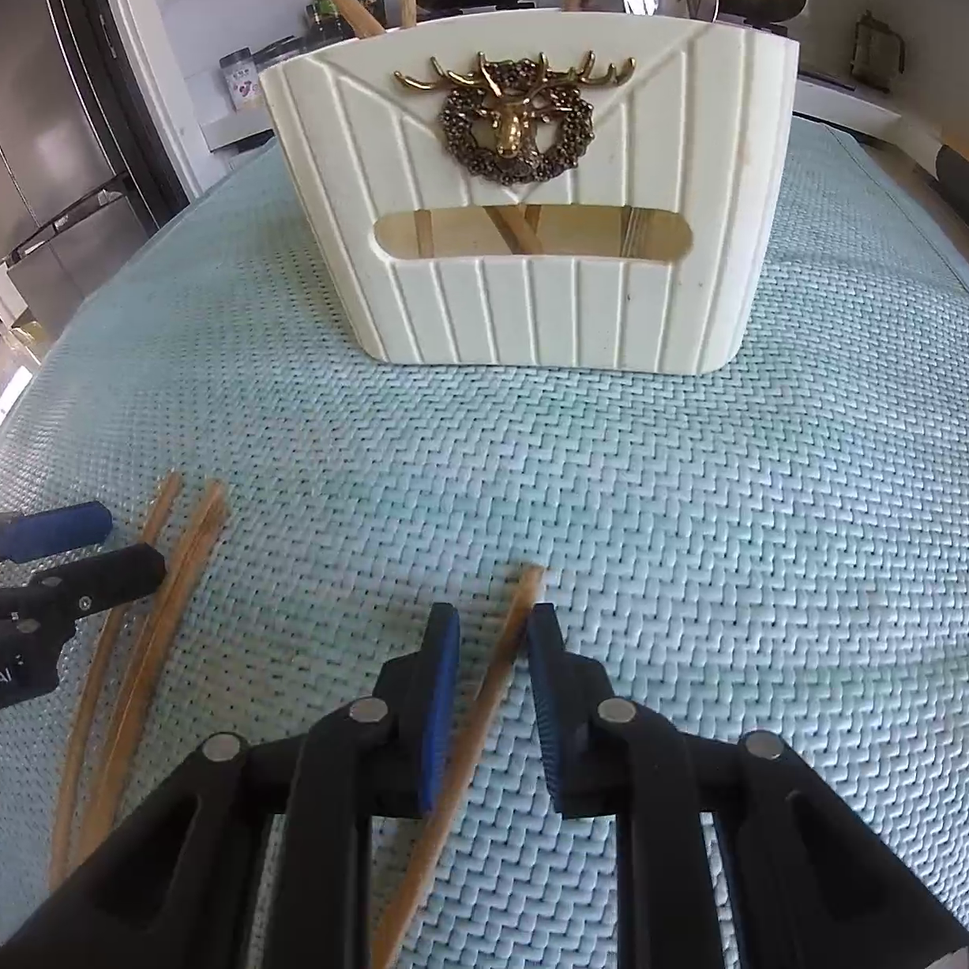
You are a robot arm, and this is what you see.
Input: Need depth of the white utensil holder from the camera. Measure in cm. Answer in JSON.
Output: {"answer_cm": 8.9}
